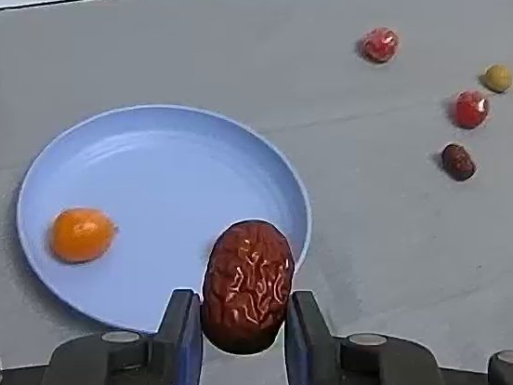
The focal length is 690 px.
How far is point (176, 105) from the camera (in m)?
0.571
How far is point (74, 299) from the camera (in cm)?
42.2
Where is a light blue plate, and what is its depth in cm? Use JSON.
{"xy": [176, 176], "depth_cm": 50.7}
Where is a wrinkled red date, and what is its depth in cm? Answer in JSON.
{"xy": [248, 276], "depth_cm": 15.0}
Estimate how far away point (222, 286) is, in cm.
14.8
